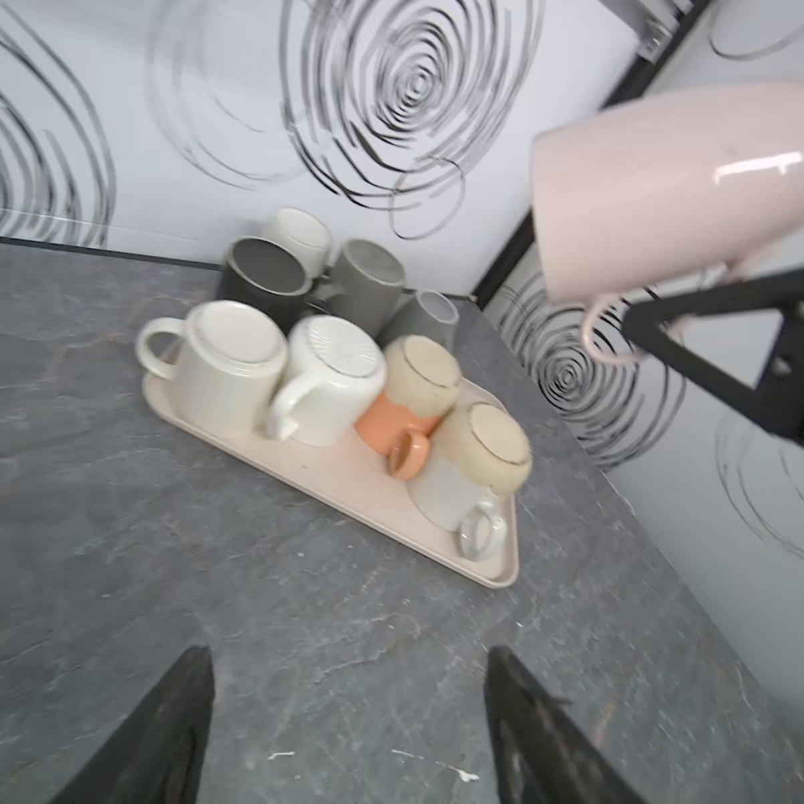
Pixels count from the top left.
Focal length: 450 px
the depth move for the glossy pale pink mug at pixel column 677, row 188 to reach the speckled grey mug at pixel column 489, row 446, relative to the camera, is farther
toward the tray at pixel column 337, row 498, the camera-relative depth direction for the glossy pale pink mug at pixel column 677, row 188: farther
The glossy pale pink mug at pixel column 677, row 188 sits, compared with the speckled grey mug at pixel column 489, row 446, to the right in the photo.
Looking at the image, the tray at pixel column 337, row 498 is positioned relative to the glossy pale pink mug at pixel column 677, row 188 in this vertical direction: down.
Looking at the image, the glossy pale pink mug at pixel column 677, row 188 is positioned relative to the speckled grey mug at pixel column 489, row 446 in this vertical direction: up.
